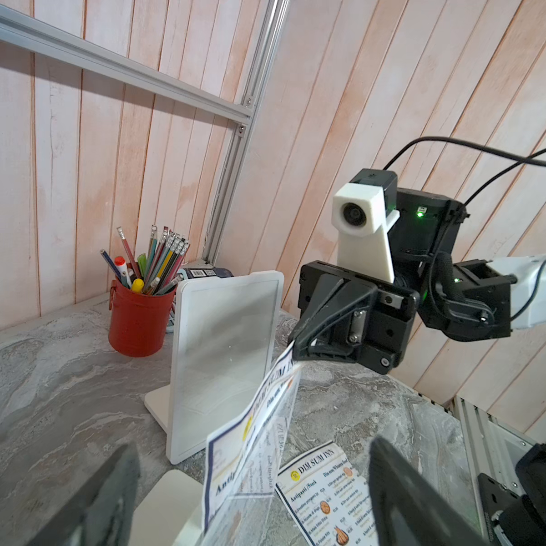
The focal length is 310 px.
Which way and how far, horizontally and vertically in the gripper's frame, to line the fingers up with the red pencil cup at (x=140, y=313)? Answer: left 0.169 m, then down 0.163 m
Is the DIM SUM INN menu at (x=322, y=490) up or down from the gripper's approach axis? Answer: down
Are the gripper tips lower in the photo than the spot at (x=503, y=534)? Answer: no
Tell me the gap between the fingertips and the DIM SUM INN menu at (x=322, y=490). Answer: 0.392 m
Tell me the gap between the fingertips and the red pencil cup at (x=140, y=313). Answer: 0.403 m
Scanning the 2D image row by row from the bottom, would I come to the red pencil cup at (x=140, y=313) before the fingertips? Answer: no
